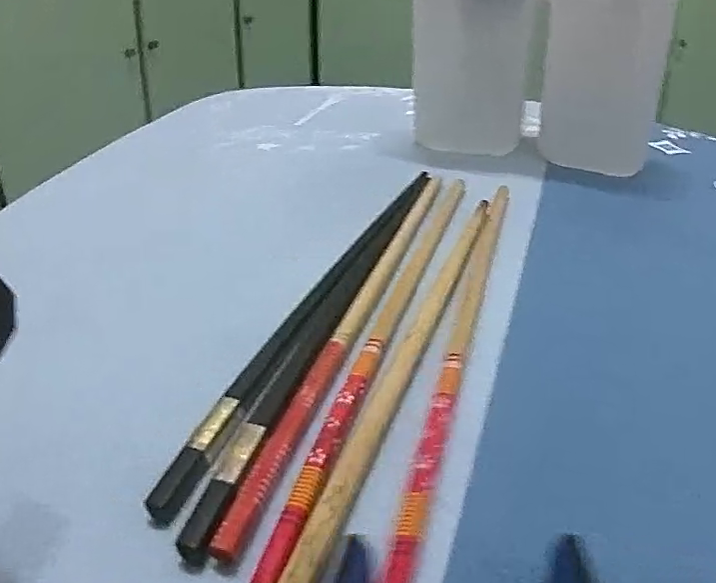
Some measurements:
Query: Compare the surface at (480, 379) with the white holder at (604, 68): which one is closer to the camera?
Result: the surface at (480, 379)
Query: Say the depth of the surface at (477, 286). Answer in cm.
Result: 21.5 centimetres
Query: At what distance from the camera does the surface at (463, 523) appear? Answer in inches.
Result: 5.1 inches
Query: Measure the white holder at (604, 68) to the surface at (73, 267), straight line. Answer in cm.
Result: 28.7 centimetres
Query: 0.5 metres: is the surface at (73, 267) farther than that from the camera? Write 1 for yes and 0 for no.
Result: 0
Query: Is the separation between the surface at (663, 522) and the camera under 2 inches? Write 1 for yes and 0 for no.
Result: 0
